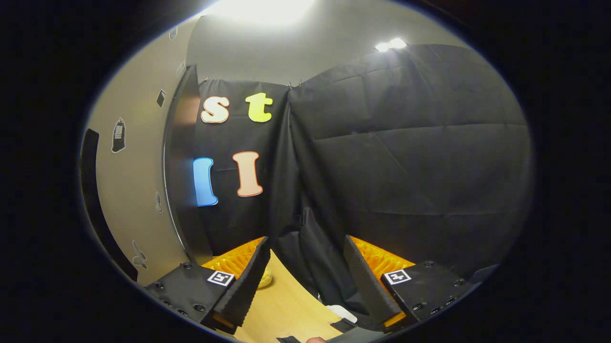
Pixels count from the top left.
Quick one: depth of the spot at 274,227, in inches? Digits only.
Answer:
35.7
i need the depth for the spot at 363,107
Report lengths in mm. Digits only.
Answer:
551
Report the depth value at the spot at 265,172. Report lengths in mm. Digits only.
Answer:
893
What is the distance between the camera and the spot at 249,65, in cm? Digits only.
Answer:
81.1
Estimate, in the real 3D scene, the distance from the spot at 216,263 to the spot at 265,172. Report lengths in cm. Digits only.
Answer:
83.7
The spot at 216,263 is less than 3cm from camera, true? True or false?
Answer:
false
